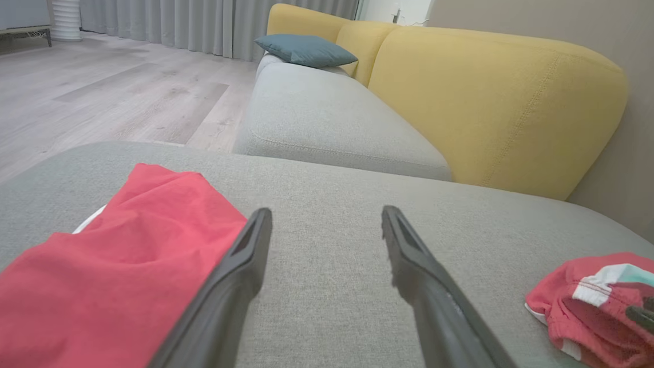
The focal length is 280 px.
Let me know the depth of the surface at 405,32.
1.326 metres

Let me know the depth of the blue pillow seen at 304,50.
1.584 metres

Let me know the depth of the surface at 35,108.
1.204 metres

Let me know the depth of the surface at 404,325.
0.224 metres

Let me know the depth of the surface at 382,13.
2.452 metres

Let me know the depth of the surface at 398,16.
2.123 metres

